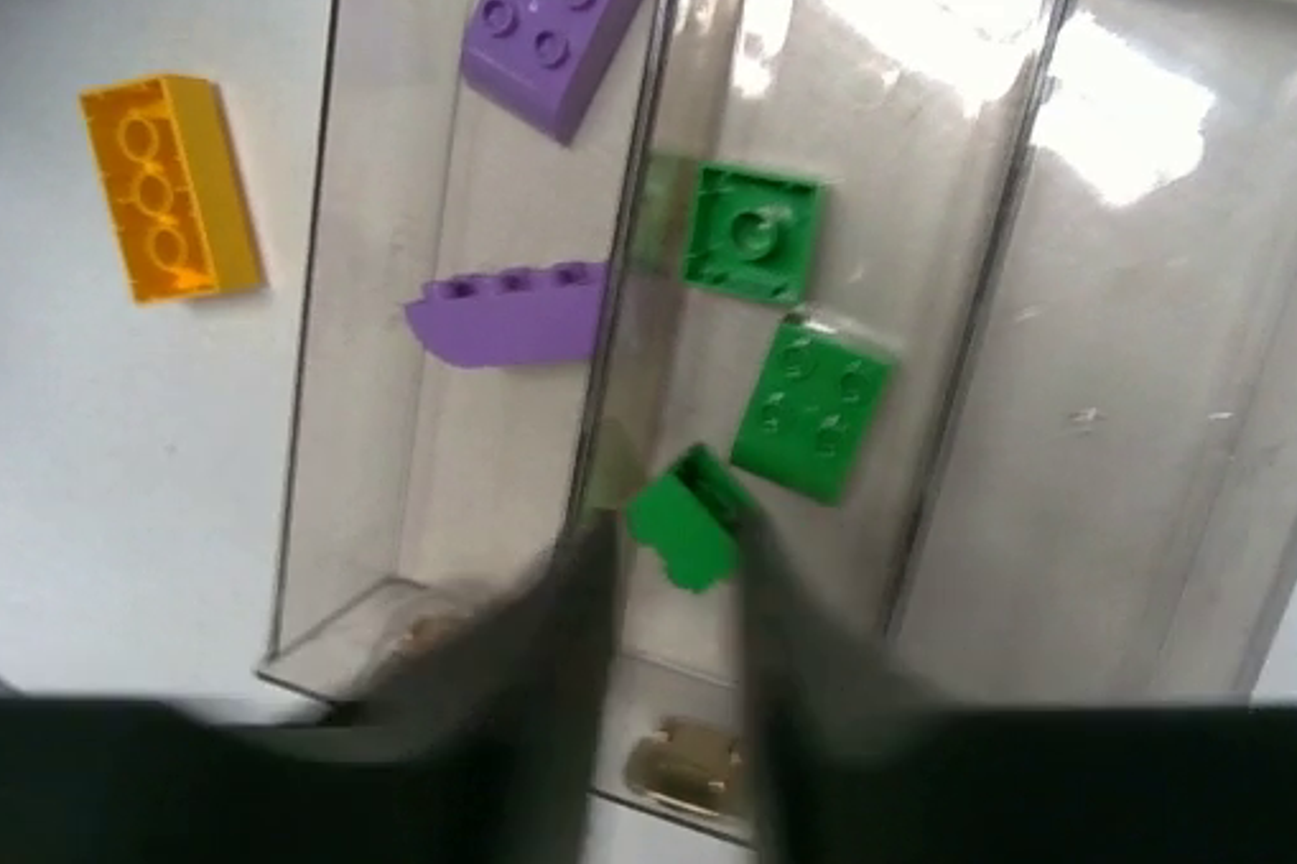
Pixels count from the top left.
the orange-yellow lego seen at 161,144 observed depth: 11 inches
the green brick seen at 816,393 observed depth: 10 inches
3D distance between the orange-yellow lego seen at 161,144 and the green brick seen at 816,393: 8 inches
